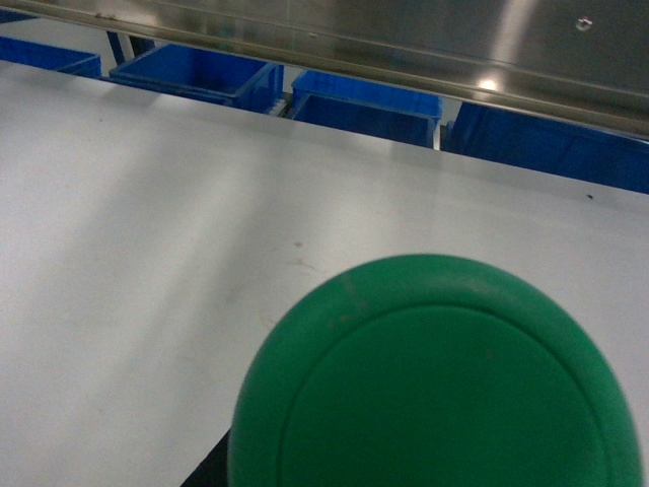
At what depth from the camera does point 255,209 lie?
355mm

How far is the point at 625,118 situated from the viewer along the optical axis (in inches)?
13.07

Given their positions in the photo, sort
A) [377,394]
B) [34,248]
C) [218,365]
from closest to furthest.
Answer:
[377,394] < [218,365] < [34,248]

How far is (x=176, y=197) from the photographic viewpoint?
14.03 inches

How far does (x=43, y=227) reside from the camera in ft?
1.052

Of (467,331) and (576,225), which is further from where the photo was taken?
(576,225)

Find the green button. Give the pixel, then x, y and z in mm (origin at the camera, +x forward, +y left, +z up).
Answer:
(436, 386), at (65, -17, -22)

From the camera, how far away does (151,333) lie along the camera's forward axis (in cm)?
27.3

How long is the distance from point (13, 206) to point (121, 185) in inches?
3.23

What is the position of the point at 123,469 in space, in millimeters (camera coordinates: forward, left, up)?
(220, 113, -119)

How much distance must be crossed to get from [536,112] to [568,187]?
0.380ft

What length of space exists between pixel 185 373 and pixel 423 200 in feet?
0.832

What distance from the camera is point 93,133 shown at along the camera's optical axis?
0.401m

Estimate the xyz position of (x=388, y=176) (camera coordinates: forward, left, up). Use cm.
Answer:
(40.0, -5.7, 7.5)

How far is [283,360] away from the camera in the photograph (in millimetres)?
69

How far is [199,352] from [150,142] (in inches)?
9.38

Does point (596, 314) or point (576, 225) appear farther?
point (576, 225)

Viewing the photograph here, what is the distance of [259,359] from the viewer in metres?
0.074
